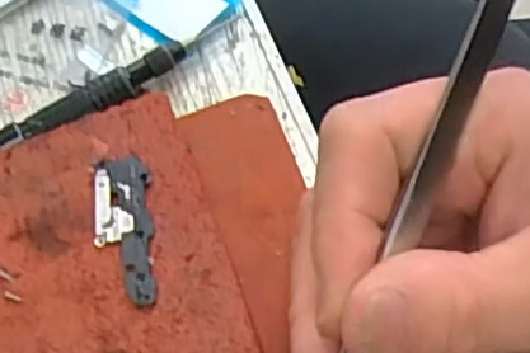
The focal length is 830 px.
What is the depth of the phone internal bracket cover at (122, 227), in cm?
23.8
